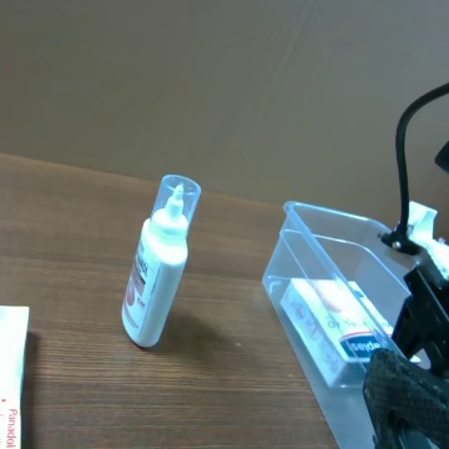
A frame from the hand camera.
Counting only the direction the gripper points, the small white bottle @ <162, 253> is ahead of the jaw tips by 7.0 inches.
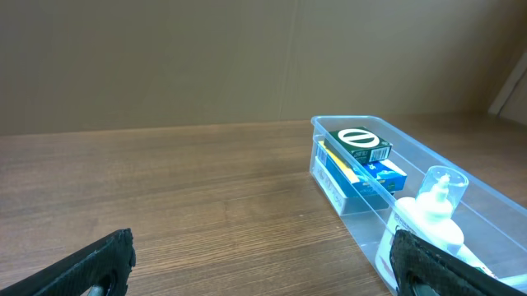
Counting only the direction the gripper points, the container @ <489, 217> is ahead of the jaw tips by 6.0 inches.
